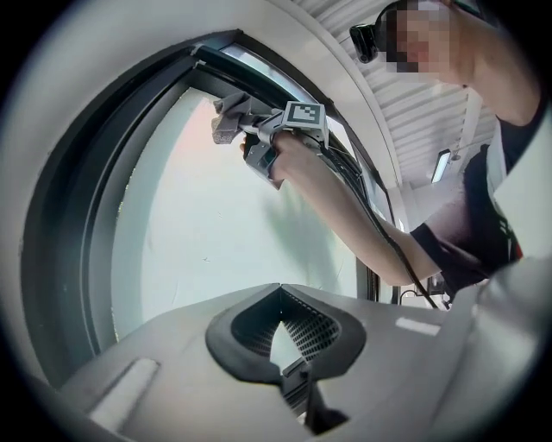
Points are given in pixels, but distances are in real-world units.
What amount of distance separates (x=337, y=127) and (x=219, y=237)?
107.6 centimetres

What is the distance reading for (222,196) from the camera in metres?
0.24

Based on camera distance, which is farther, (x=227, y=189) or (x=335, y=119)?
(x=335, y=119)

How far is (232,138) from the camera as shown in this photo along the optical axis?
0.24 m

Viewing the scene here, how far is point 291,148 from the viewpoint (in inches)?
7.49

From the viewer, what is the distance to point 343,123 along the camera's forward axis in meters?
1.14

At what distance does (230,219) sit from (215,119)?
20.9 cm

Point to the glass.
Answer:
[216, 225]

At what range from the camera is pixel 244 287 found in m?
0.23

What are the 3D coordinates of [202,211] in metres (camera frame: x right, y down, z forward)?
(-0.132, -0.012, 0.213)

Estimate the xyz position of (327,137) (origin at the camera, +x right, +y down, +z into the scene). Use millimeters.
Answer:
(90, -145, 202)

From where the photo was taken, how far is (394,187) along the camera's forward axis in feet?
7.30

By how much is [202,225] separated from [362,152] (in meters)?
2.06

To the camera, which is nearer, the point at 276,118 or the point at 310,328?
the point at 310,328

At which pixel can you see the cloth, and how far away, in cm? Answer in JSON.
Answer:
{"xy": [228, 116], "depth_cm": 20.8}

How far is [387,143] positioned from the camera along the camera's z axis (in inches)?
52.02

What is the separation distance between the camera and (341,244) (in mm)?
508

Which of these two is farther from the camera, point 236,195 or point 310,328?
point 236,195

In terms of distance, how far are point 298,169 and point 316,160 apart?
1.22 inches
